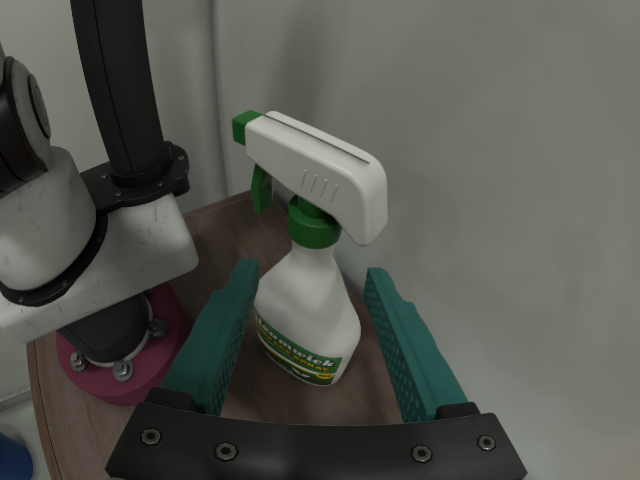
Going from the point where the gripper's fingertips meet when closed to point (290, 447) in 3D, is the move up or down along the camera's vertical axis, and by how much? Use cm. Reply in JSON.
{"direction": "down", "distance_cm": 1.8}

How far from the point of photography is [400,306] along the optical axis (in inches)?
4.93

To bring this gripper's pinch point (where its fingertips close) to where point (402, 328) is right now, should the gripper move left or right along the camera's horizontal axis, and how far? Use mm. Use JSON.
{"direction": "right", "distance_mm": 35}

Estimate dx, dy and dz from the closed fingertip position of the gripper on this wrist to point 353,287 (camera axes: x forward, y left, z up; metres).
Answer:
(0.259, -0.050, -0.045)

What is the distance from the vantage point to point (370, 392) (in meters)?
0.321

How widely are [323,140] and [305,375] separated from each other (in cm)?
24.1

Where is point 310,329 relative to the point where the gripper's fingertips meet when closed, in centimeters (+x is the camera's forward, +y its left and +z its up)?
(6.7, 0.3, -4.8)

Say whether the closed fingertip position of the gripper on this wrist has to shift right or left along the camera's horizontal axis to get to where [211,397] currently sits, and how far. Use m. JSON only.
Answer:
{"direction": "left", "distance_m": 0.025}

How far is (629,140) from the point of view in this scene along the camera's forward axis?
3.97 inches

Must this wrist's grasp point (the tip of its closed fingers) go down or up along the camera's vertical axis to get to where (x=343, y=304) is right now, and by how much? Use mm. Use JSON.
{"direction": "down", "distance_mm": 27}

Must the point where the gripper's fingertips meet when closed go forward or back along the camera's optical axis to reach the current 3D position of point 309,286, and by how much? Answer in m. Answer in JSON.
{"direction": "forward", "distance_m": 0.041}

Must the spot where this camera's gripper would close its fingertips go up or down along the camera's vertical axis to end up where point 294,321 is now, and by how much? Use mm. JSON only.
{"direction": "down", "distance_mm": 43}

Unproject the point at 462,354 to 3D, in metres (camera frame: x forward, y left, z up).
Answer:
(0.279, -0.143, -0.115)

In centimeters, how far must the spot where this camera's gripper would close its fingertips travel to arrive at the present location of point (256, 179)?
6.8

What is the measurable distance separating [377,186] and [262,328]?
19.4 cm

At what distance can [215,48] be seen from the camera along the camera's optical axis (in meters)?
0.543

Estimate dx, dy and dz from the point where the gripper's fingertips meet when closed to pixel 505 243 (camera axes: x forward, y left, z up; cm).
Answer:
(3.4, -13.8, 1.8)

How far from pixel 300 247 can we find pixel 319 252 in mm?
12

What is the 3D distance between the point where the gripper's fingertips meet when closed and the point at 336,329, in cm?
8.1

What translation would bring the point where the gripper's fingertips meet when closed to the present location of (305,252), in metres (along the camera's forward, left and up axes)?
(0.023, 0.005, 0.013)
